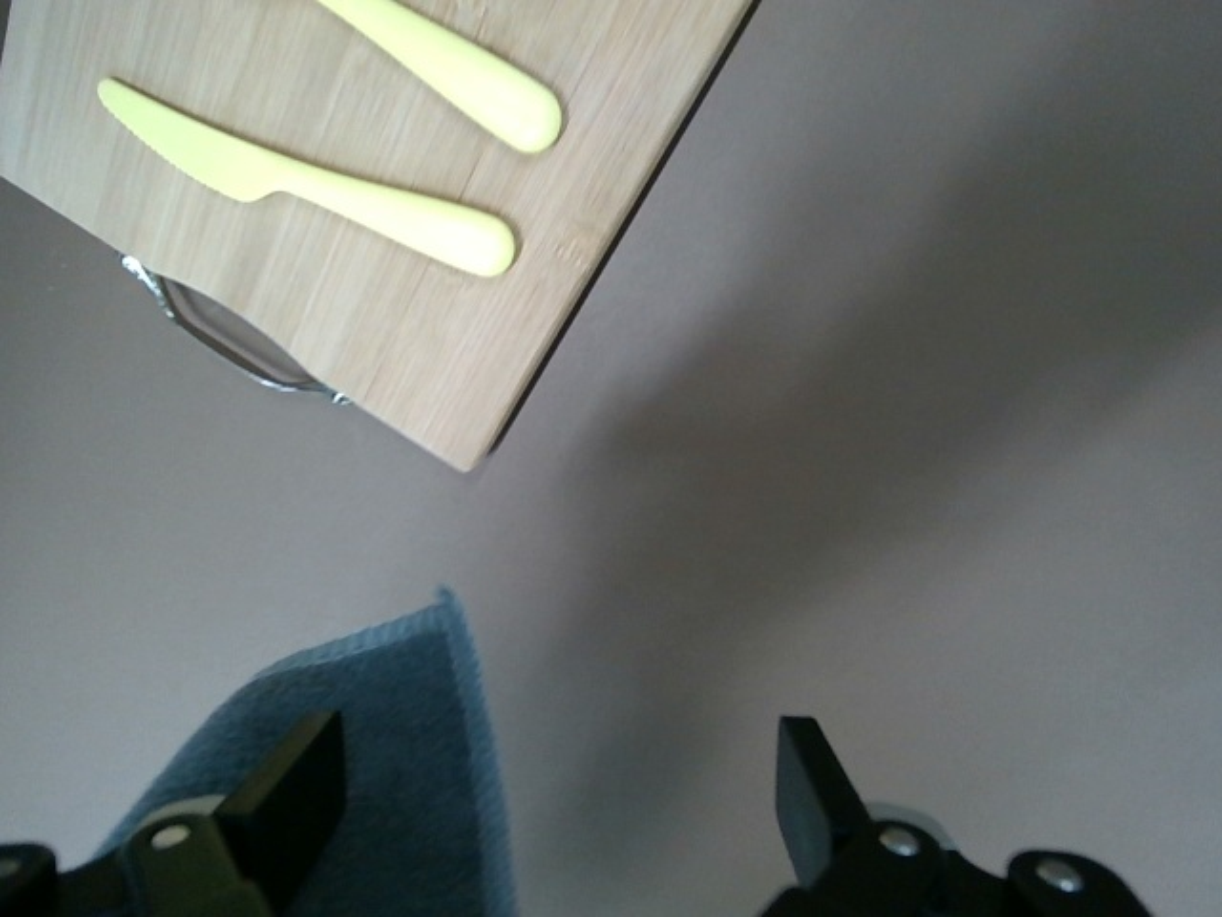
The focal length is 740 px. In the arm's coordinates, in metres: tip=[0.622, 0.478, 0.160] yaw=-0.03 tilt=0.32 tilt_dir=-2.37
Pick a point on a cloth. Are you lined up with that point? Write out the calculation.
Cloth: pixel (417, 849)
Going straight down, the gripper lands at: (668, 480)
Error right in the picture ≈ -0.022 m
Error up in the picture ≈ -0.008 m
Picture right, in the arm's axes = (cos(yaw), sin(yaw)) = (cos(-0.03), sin(-0.03)) = (1.000, -0.030)
Picture up, in the arm's axes = (-sin(yaw), cos(yaw)) = (0.030, 1.000)
Move = error right × picture right + error up × picture up = -0.022 × (1.000, -0.030) + (-0.008) × (0.030, 1.000) = (-0.022, -0.007) m
New position = tip + move = (0.622, 0.478) + (-0.022, -0.007) = (0.600, 0.471) m
Length of the move = √((-0.022)² + (-0.007)²) = 0.023 m
Lined up (within 0.02 m)? 0.023 ≥ 0.02, so no
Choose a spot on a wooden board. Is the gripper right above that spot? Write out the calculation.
Wooden board: pixel (430, 344)
Going straight down, the gripper lands at: (668, 480)
Error right in the picture ≈ -0.093 m
Error up in the picture ≈ 0.057 m
Picture right, in the arm's axes = (cos(yaw), sin(yaw)) = (cos(-0.03), sin(-0.03)) = (1.000, -0.030)
Picture up, in the arm's axes = (-sin(yaw), cos(yaw)) = (0.030, 1.000)
Move = error right × picture right + error up × picture up = -0.093 × (1.000, -0.030) + 0.057 × (0.030, 1.000) = (-0.091, 0.060) m
New position = tip + move = (0.622, 0.478) + (-0.091, 0.060) = (0.531, 0.538) m
Length of the move = √((-0.091)² + 0.060²) = 0.109 m
Lined up (within 0.02 m)? 0.109 ≥ 0.02, so no
